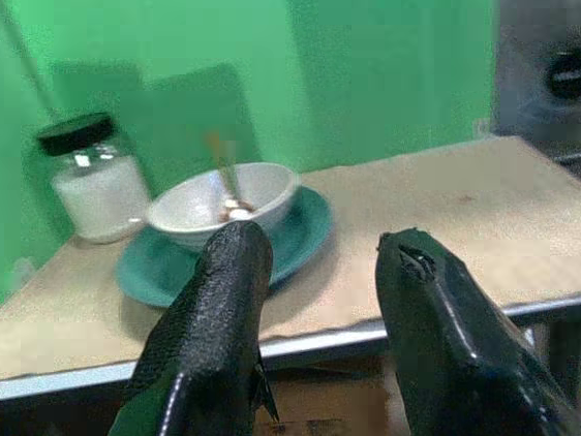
Compare the spot at pixel x=417, y=210 with the spot at pixel x=304, y=84: which one is closer to the camera? the spot at pixel x=417, y=210
Estimate the camera's range to the spoon near x=224, y=170. 50.2 cm
Estimate, in the real 3D scene, the distance from the spoon near x=224, y=170 to the spot at pixel x=304, y=84. 16.2 cm
What's the camera's distance to the spot at pixel x=213, y=329? 6.4 cm
What's the front-to-back distance from the spot at pixel x=46, y=200 to the spot at pixel x=570, y=62, relative to the camera? 23.4 cm
I'd like the distance from the camera to the spot at pixel x=251, y=178. 49.9 cm
